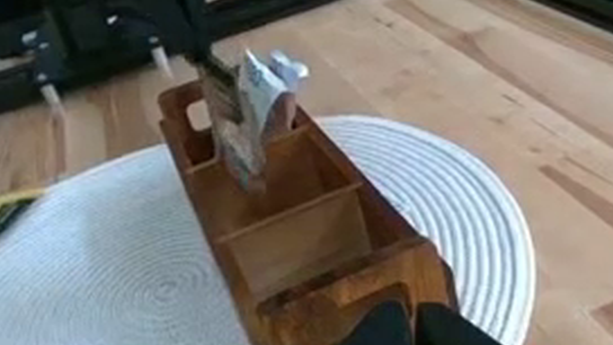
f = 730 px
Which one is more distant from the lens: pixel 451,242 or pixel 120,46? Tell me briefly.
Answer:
Pixel 120,46 is the more distant one.
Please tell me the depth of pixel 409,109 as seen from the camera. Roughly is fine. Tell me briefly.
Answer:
The camera is 508mm from pixel 409,109.
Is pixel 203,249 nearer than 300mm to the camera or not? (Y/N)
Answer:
N
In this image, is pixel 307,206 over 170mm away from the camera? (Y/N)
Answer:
Y
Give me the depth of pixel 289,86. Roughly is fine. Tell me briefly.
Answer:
About 406mm.
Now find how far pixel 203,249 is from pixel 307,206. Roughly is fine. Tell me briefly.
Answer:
I'd say 104mm.
